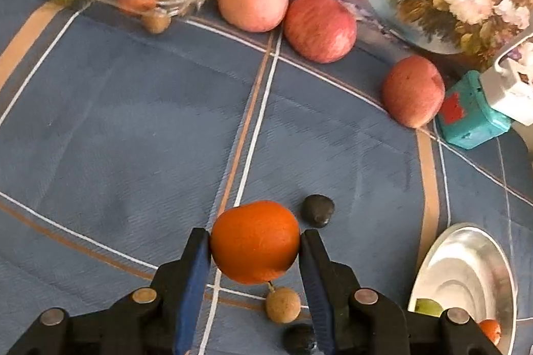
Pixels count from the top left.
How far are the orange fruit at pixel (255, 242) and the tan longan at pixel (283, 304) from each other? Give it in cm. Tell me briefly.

I get 11.1 centimetres.

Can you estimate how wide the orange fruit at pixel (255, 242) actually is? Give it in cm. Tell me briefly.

About 3.3 centimetres, judging by the image.

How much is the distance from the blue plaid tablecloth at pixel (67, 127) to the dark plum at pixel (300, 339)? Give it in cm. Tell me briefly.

Somewhere around 22.7 centimetres.

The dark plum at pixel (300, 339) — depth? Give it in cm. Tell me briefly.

18.6 centimetres.

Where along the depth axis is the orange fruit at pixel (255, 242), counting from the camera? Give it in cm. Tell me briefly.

Roughly 10.8 centimetres.

